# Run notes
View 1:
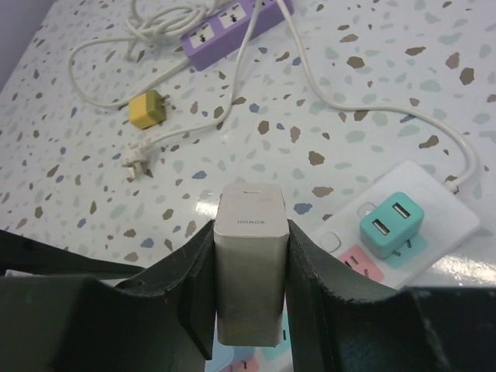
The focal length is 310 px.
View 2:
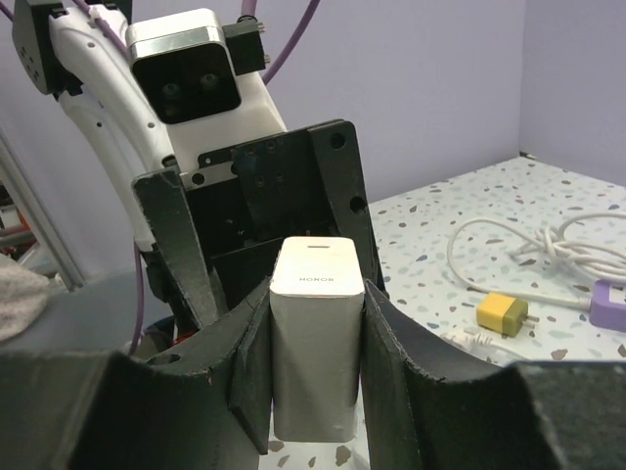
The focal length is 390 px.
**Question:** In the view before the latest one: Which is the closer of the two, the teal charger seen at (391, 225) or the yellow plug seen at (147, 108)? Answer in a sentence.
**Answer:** From the camera's viewpoint, the closer of the teal charger seen at (391, 225) and the yellow plug seen at (147, 108) is the teal charger.

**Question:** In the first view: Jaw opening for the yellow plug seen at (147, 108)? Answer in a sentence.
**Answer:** To fit around the yellow plug seen at (147, 108), the fingers should spread 4.9 centimetres.

